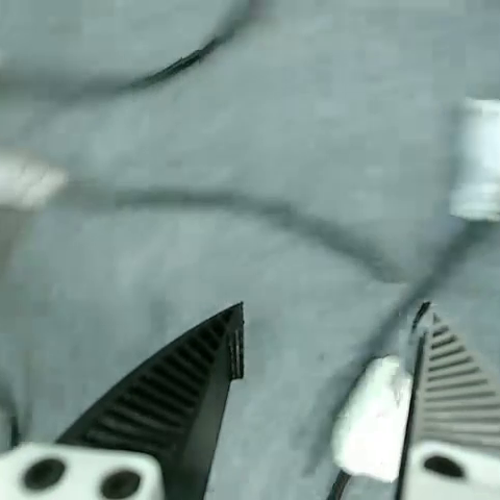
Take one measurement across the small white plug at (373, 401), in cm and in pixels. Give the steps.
Actual span ≈ 5.2 cm
Edge pixels: (361, 475), (381, 357)
Span in pixels = √((381 − 361)² + (475 − 357)²) = 120 px
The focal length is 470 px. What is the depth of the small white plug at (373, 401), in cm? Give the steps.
Depth = focal length × actual span ÷ span in pixels = 470 × 5.2 ÷ 120 = 20.4 cm
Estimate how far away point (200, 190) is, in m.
0.175
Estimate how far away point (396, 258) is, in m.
0.177
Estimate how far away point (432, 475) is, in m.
0.073
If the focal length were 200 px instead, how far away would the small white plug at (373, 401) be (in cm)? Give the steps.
Depth = focal length × actual span ÷ span in pixels = 200 × 5.2 ÷ 120 = 8.7 cm
